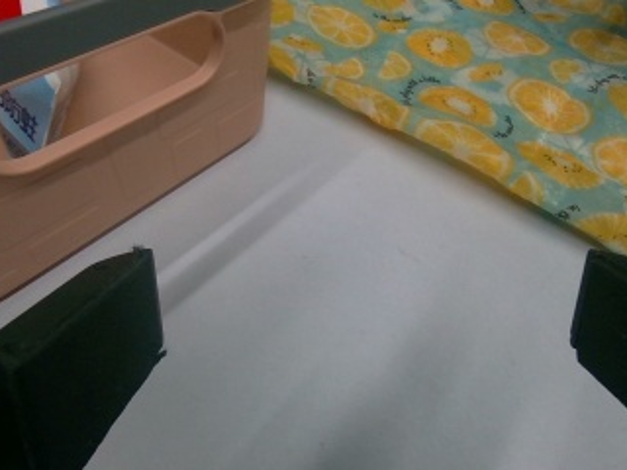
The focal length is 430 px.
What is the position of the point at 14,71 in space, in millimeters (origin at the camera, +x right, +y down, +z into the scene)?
(-77, -42, 112)

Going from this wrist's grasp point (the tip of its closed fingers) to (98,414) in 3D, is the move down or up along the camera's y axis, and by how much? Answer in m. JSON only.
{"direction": "down", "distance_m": 0.021}

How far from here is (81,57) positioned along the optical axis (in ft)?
0.402

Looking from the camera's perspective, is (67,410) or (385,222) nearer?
(67,410)

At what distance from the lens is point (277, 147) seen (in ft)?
0.732

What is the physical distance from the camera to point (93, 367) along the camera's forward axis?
6.7 centimetres

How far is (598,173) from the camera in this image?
223 mm

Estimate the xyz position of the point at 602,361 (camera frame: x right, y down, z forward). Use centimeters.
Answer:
(5.4, 2.3, 7.6)

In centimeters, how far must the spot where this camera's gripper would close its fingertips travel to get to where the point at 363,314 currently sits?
6.1

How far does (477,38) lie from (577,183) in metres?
0.156

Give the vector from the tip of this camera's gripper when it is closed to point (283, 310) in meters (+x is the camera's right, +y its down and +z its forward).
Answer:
(-0.025, 0.022, 0.054)

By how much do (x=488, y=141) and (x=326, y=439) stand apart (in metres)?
0.158

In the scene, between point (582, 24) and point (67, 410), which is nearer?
point (67, 410)

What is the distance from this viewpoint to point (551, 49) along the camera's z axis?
303 mm

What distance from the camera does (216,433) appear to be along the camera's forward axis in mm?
138

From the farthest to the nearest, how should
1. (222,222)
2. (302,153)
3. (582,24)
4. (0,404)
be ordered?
(582,24) > (302,153) > (222,222) > (0,404)

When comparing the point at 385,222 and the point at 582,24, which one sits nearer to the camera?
the point at 385,222

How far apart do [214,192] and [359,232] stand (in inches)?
2.76

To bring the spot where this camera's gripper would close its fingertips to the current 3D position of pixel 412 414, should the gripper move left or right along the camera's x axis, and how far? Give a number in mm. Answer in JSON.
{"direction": "right", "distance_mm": 21}

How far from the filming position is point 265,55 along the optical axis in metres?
0.192

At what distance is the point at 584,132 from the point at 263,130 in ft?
0.626

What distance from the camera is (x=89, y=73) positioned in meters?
0.244

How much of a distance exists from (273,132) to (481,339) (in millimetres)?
146

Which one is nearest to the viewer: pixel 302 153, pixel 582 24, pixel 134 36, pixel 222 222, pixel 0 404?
pixel 0 404

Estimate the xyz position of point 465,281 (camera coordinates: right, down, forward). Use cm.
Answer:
(6.6, 2.0, 18.2)

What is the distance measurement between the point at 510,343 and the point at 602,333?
9.6 centimetres

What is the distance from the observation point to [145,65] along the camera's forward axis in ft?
0.824
